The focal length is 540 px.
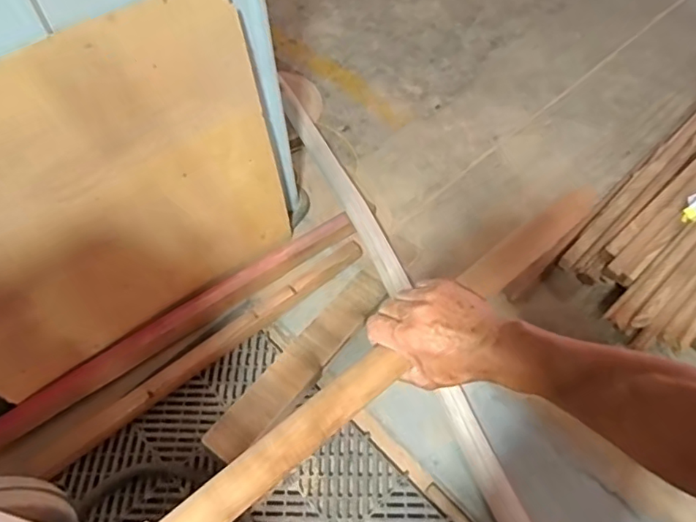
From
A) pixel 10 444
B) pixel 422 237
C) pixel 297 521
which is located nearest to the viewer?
pixel 297 521

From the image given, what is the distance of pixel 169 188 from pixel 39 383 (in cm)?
63.9

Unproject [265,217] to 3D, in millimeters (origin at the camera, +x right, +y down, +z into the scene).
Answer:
(-236, -124, 1547)

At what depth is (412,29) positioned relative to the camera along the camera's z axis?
2.263 m

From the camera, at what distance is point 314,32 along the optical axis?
2353mm

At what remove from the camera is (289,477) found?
1334mm

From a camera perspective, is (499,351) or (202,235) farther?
(202,235)

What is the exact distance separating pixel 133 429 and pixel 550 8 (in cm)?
221.5

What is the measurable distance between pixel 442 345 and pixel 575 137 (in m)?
1.683

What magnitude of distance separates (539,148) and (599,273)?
22.24 inches

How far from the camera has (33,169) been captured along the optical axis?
105.3cm

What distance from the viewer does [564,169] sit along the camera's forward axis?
175.6cm

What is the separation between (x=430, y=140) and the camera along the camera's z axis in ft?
6.309

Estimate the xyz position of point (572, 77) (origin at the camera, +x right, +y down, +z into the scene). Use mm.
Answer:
(846, -689, 2051)

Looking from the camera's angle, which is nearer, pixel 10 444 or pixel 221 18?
pixel 221 18

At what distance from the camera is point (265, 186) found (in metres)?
1.469

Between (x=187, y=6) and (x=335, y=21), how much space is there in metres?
1.466

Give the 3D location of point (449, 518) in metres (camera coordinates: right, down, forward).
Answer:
(0.235, 0.599, 1.266)

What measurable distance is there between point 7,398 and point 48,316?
0.244 meters

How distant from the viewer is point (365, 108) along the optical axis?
6.708 ft

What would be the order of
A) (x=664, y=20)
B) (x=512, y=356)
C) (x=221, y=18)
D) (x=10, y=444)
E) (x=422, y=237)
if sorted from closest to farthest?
(x=512, y=356)
(x=221, y=18)
(x=10, y=444)
(x=422, y=237)
(x=664, y=20)

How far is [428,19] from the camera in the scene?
230.0cm

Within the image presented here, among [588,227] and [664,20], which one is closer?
[588,227]
